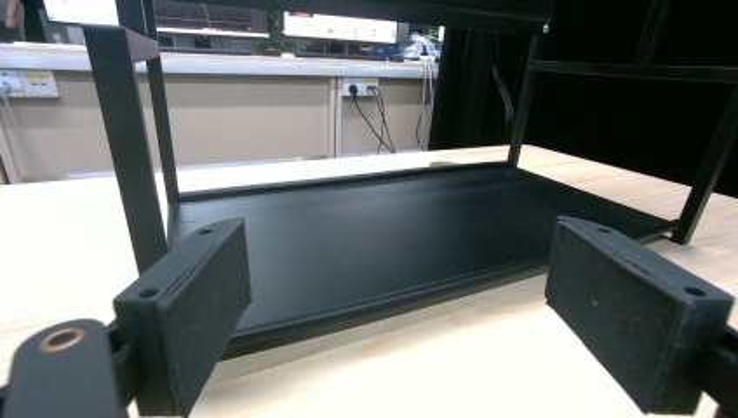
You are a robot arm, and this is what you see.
Between point <502, 323> and point <373, 143>, the more distant from the lens is point <373, 143>.
Measured from the camera, point <274, 255> is 21.6cm away.
Point <611, 274> lies at roughly 7.7cm from the camera.
Comparing point <355, 354> with point <382, 32>, the nearer to the camera is point <355, 354>.
The distance between the lens and point <524, 382> is 15.5cm.
